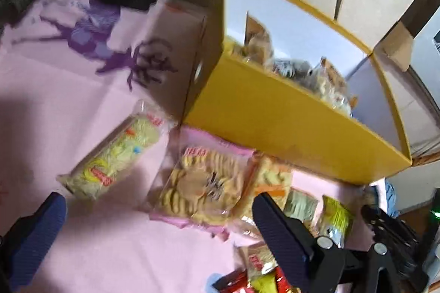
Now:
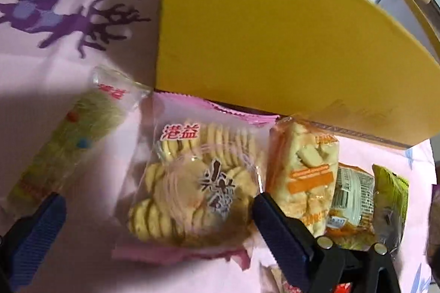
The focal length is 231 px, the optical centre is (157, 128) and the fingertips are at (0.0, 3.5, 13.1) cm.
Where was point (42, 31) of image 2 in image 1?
[97, 59]
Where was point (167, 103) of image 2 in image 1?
[190, 133]
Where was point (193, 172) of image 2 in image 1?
[200, 176]
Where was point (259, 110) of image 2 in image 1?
[244, 145]
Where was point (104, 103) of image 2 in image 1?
[150, 127]
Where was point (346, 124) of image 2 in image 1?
[301, 162]
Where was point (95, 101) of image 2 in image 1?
[145, 125]
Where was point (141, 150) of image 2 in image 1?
[167, 161]
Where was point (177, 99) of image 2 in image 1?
[195, 131]
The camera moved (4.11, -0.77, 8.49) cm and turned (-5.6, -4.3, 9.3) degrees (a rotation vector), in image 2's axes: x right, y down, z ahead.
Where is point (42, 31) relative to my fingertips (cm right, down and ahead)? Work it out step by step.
Match in image 1: (97, 59)
Lens distortion: too large to triangulate
Depth by eye ≈ 18.9 cm
Right of the camera ≈ -11.2 cm
Down from the camera ≈ -9.4 cm
From the fingertips = (right, down, depth) - fingertips = (-11.2, -9.4, 18.9) - (0.0, 3.5, 13.1) = (-11.2, -12.9, 5.8) cm
Between the fingers? no
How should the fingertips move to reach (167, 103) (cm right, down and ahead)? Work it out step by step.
Match in image 1: (190, 133)
Lens distortion: small
Corrected for the turn = (190, 133) rotated by (5.6, 4.3, -9.3) degrees = (207, 103)
Parallax in x = 207 - 167 = 40 px
Pixels from centre = 207 - 157 = 50 px
Depth = (focal length × move right - pixels from centre × move ahead) / parallax = (231 × 4.11 - 50 × 8.49) / 40 = (949.41 - 424.5) / 40 = 524.91 / 40 = 13.1 cm
Right of the camera = (x - centre x) × depth / focal length = (167 - 157) × 13.1 / 231 = 0.6 cm
Down from the camera = (y - centre y) × depth / focal length = (103 - 128) × 13.1 / 231 = -1.4 cm
From the fingertips = (right, down, depth) - fingertips = (0.6, -1.4, 13.1) - (0.0, 3.5, 13.1) = (0.6, -4.9, 0.0) cm
Between the fingers? no
